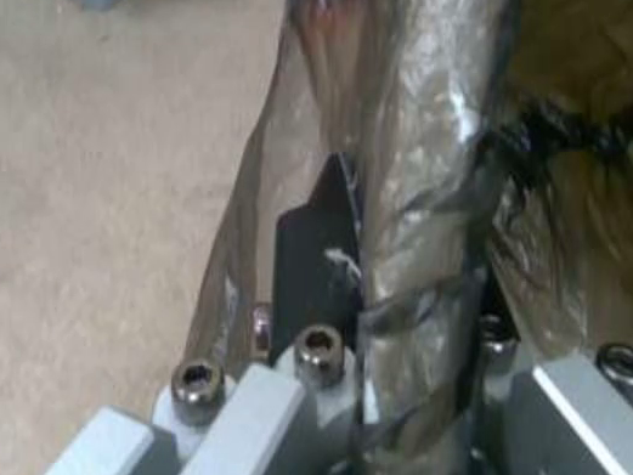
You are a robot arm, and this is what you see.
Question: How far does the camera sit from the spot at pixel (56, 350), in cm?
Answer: 50 centimeters

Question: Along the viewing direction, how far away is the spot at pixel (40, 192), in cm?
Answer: 58 centimeters

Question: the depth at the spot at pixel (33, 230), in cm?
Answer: 56 centimeters

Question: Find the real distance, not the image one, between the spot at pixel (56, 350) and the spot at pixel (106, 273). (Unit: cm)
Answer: 7 centimeters

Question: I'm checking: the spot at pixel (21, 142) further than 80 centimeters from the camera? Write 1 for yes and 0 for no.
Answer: 0

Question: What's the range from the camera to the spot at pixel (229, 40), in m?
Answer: 0.71 meters

